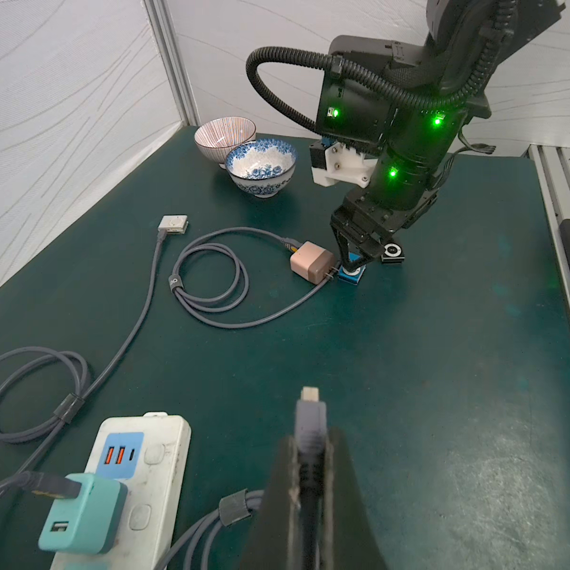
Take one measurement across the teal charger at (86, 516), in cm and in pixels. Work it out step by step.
Physical size ≈ 4.7 cm
Opposite edges: (51, 507), (117, 525)
Size in the image = sqrt((117 - 51)^2 + (525 - 507)^2) = 68 px
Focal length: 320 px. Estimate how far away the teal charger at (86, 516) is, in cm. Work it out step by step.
Distance from the camera = focal length * physical size / size in the image = 320 * 4.7 / 68 = 22.1 cm
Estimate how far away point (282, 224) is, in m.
0.501
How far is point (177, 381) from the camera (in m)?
0.347
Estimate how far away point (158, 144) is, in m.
0.703
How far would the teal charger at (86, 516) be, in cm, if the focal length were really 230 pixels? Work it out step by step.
Distance from the camera = focal length * physical size / size in the image = 230 * 4.7 / 68 = 15.9 cm
